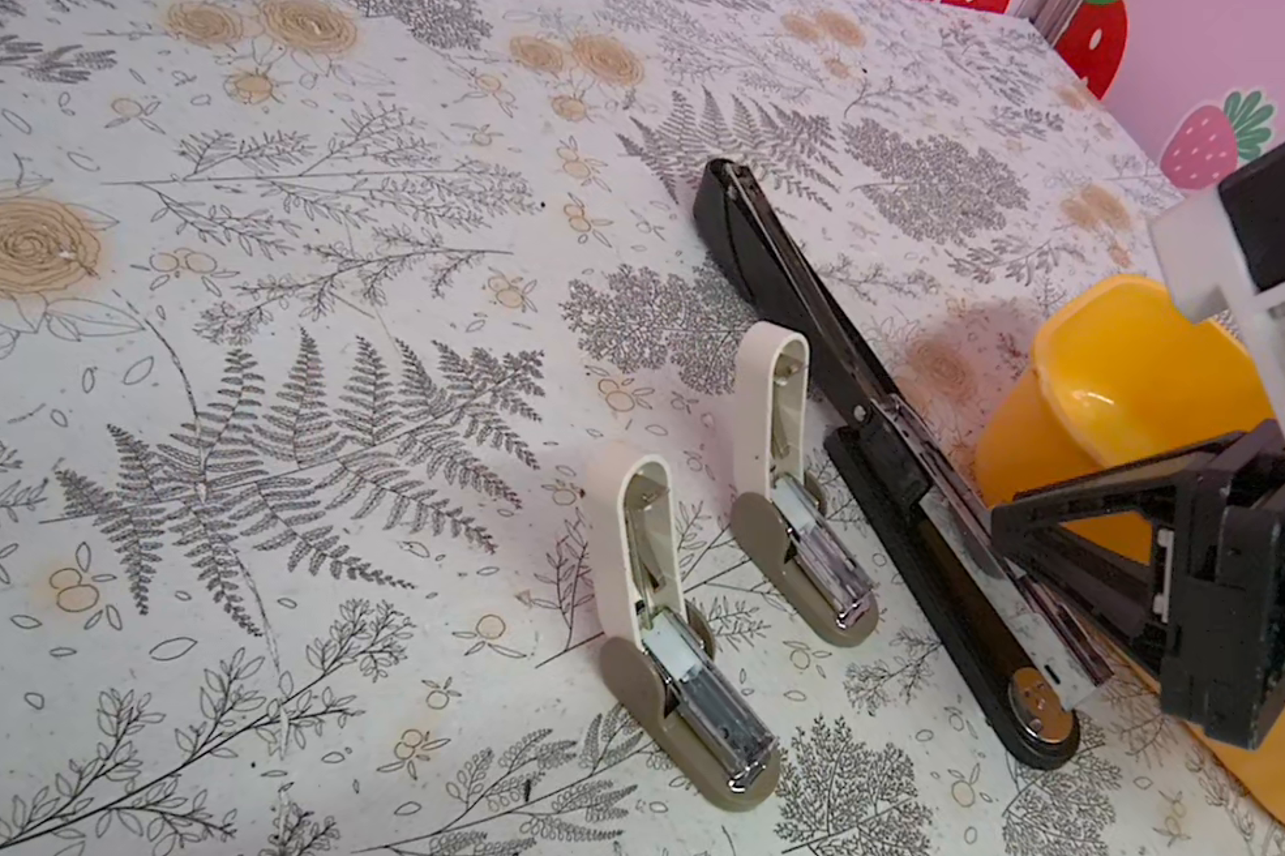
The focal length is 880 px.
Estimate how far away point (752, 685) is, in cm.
30.0
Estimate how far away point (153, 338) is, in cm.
28.1
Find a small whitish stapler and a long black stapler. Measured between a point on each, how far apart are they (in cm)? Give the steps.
Small whitish stapler: at (780, 522), depth: about 31.3 cm
Long black stapler: at (1033, 664), depth: about 33.9 cm
Offset across the image: about 11.2 cm
Depth offset = 33.9 - 31.3 = 2.6 cm
Straight-line distance = sqrt(offset across the image^2 + depth offset^2) = sqrt(11.2^2 + 2.6^2) = 11.5 cm
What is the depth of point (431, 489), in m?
0.291
